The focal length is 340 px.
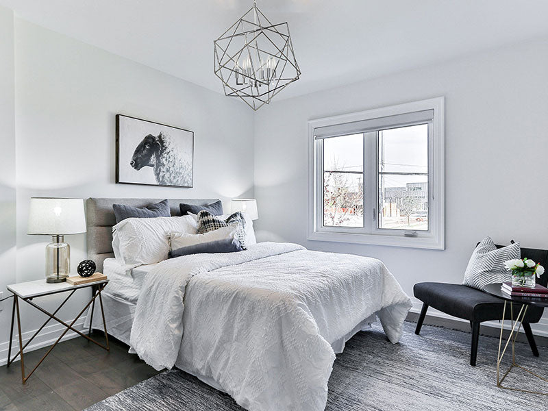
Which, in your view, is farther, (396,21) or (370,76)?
(370,76)

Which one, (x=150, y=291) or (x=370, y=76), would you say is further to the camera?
(x=370, y=76)

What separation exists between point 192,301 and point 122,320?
0.99 metres

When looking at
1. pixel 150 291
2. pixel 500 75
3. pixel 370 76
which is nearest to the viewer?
pixel 150 291

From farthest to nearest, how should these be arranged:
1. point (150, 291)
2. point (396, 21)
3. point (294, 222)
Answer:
point (294, 222) → point (396, 21) → point (150, 291)

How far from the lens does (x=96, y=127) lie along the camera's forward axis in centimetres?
304

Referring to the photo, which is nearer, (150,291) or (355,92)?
(150,291)

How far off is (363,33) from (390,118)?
3.69ft

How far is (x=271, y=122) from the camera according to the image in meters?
4.66

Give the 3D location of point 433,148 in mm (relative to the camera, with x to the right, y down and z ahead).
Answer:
(1631, -586, 3465)

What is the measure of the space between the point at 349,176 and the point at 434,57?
1.50 metres

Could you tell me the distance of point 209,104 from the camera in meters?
4.16

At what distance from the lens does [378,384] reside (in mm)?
2092

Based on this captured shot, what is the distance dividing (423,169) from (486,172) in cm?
58

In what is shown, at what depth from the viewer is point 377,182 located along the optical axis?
3859 mm

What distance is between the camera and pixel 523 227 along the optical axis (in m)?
3.00

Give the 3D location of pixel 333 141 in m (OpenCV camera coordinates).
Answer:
(0.74, -0.80, 4.23)

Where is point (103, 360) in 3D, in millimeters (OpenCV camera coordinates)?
(-1212, 1104, 2408)

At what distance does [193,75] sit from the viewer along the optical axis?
368 cm

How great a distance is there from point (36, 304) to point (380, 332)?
2796 mm

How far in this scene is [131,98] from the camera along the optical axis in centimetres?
330

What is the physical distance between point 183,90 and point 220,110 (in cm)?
60

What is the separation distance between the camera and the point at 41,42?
269 centimetres
